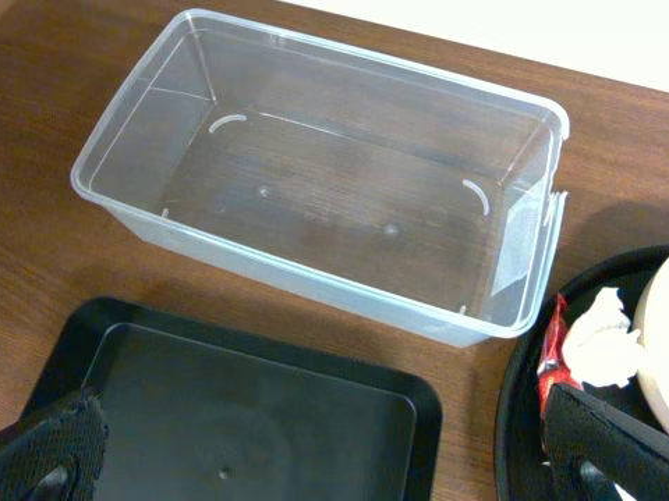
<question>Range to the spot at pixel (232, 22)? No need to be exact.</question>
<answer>36 cm</answer>
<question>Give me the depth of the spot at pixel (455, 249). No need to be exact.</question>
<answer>39 cm</answer>
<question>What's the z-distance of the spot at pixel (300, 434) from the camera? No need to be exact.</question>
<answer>33 cm</answer>
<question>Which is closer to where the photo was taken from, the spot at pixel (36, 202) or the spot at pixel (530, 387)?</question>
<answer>The spot at pixel (530, 387)</answer>
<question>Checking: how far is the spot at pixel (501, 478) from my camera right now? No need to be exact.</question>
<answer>30 cm</answer>
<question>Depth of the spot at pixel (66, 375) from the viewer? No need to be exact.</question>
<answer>32 cm</answer>
